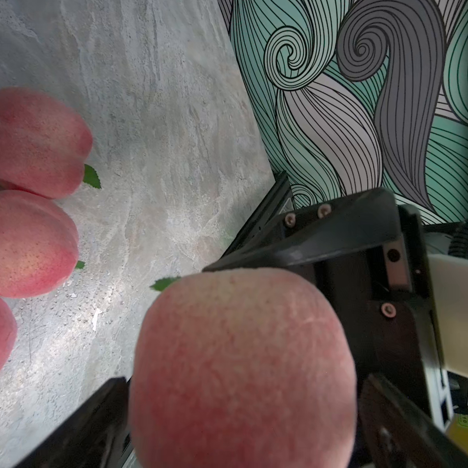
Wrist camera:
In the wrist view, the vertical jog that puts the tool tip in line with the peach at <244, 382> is 1.1 inches up.
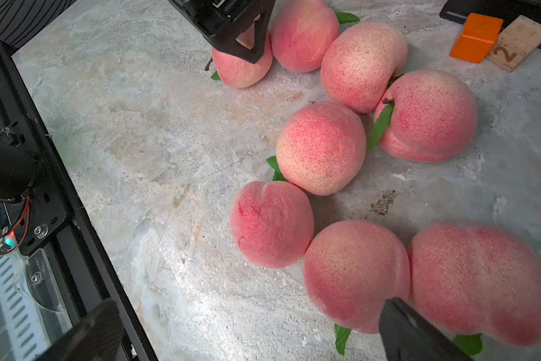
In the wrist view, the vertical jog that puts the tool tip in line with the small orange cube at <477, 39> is 2.8 inches up.
